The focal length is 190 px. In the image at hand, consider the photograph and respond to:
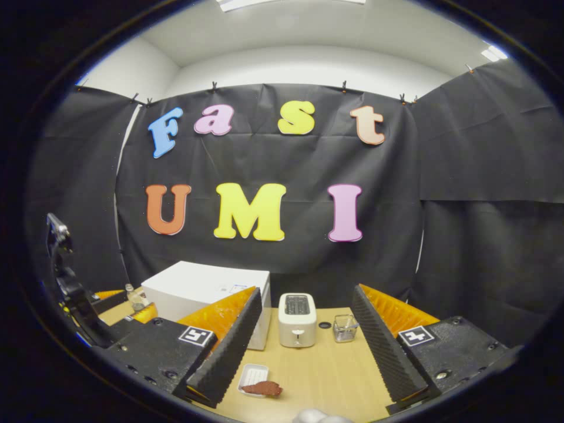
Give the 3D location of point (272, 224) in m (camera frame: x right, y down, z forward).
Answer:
(-0.049, 0.074, 0.919)

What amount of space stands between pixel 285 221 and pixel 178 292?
1.988 ft

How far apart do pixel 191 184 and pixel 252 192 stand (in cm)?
34.8

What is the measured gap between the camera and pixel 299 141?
91.5 cm

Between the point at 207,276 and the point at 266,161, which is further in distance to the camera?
the point at 266,161

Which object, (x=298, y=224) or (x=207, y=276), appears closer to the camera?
(x=207, y=276)

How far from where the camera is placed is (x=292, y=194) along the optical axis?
92.1 cm

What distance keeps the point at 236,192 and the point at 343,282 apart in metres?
0.76

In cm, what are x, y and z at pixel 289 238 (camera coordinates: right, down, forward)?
(3.8, 15.1, 90.2)

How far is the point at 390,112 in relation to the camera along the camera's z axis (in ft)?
2.84

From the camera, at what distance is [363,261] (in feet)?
2.79

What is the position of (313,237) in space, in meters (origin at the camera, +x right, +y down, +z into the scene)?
(0.151, 0.141, 0.887)

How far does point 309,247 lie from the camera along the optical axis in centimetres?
88.6

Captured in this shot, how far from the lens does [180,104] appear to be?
901mm

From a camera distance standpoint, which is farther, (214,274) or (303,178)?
(303,178)

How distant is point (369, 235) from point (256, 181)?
2.135 ft

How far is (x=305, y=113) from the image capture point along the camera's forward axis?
36.05 inches

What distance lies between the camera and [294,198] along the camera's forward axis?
917 millimetres

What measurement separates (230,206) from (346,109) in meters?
0.91

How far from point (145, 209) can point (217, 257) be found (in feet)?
1.90

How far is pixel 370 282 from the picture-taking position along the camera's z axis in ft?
2.74
